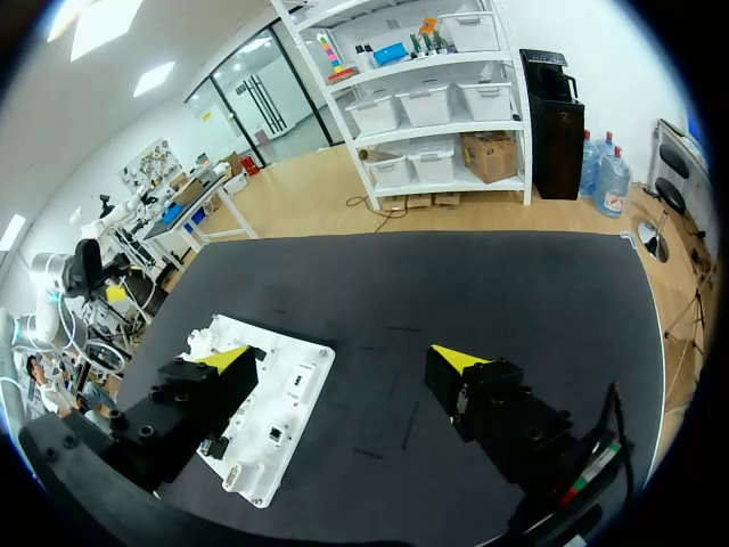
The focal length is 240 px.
The board @ column 299, row 369 is at a depth of 27.5 centimetres.
From where the picture was taken, the spot at pixel column 358, row 369 is about 27.5 centimetres away.
The depth of the spot at pixel column 305, row 213 is 200.2 centimetres.
The segment joining the spot at pixel column 365, row 219 and the board @ column 299, row 369 has a length of 146.4 centimetres.
